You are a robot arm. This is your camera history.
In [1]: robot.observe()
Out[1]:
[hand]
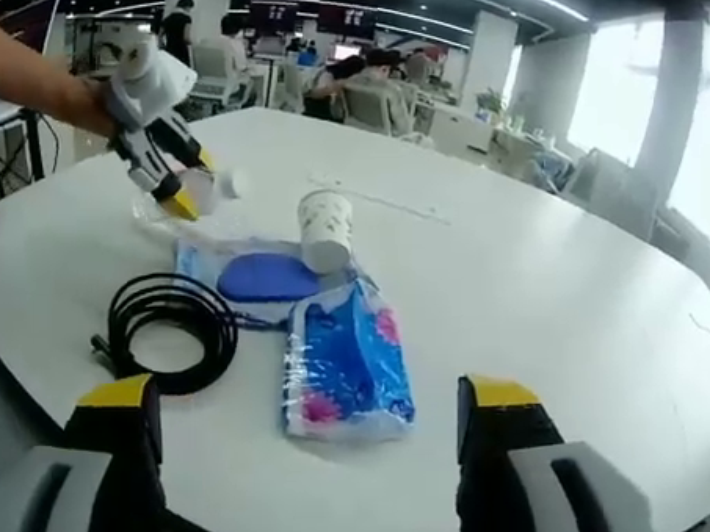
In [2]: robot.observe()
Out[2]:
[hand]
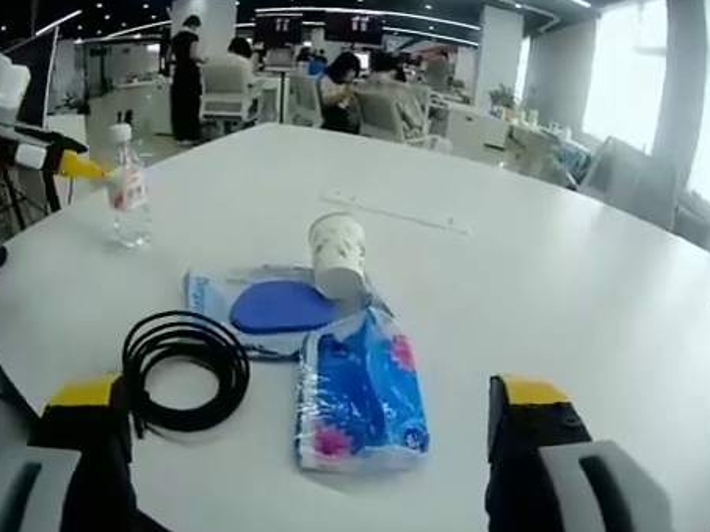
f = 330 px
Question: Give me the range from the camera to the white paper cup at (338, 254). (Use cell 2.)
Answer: around 13.8 inches

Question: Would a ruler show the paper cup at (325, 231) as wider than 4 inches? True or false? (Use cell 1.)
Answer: false

